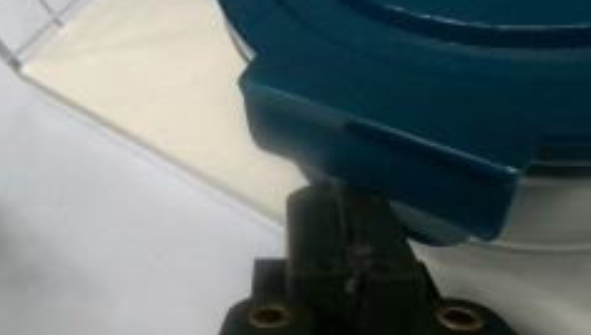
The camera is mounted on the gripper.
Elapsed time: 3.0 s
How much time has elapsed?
3.0 s have elapsed.
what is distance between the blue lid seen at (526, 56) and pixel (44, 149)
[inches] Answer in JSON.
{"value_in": 7.9}
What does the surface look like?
White, with a cream-coloured panel
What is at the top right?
It is a container with a teal snap-on lid.
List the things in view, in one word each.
Container, lid, gripper, panel
